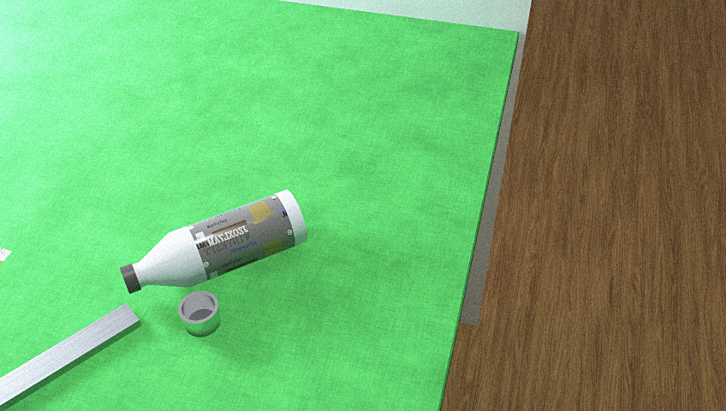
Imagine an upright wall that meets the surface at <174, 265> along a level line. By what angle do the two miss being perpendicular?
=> 54°.
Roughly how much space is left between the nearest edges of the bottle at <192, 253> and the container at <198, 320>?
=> 1.4 cm.
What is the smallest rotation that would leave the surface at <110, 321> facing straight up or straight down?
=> 0°.
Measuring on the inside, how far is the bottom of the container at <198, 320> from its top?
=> 2.5 cm.
